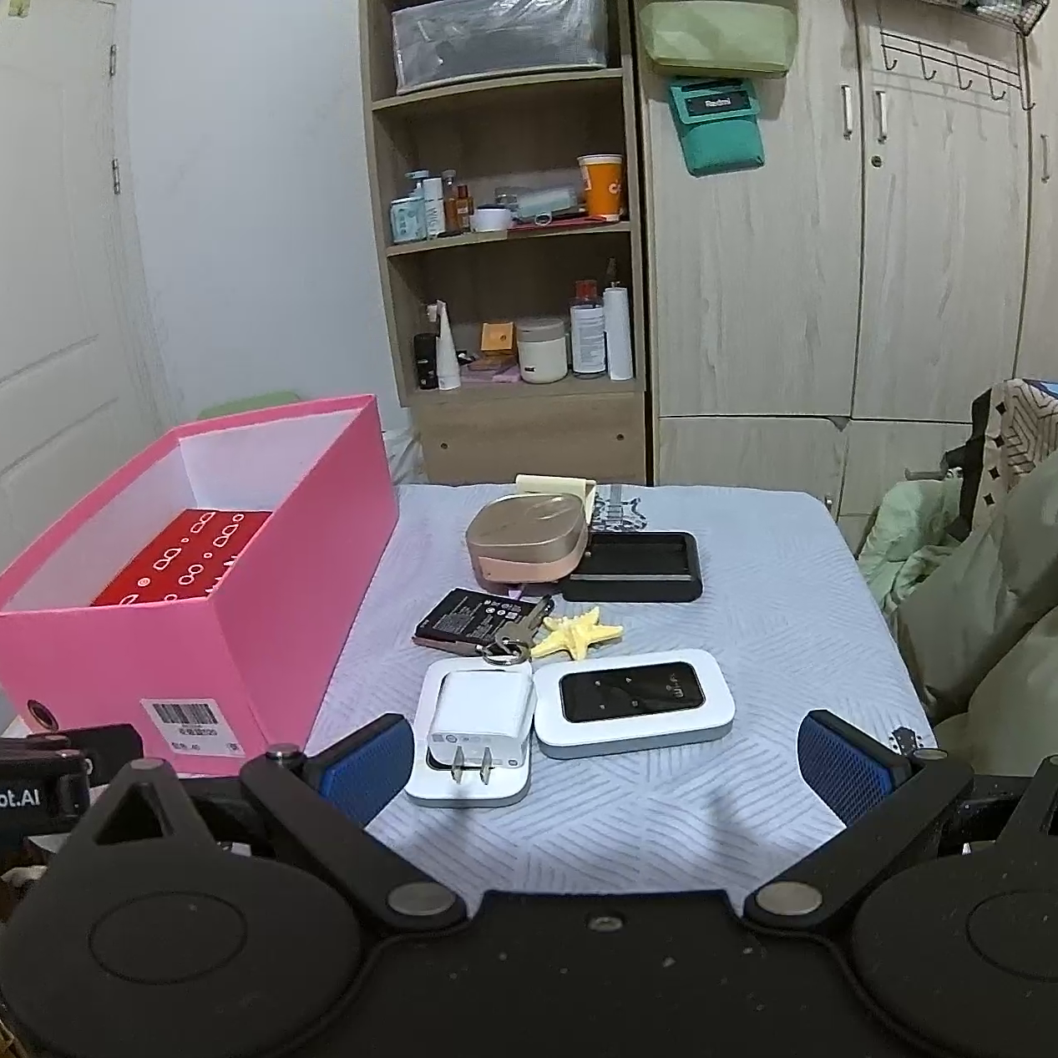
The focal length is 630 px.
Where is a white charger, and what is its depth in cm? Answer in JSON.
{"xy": [479, 710], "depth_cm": 26.3}
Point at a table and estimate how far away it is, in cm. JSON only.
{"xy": [780, 584], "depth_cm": 39.6}
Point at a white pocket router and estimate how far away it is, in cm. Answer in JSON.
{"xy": [634, 697], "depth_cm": 29.4}
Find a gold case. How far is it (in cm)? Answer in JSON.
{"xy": [525, 539], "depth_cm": 36.6}
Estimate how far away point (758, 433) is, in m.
1.124
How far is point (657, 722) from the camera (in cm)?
28.0
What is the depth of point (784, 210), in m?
0.891
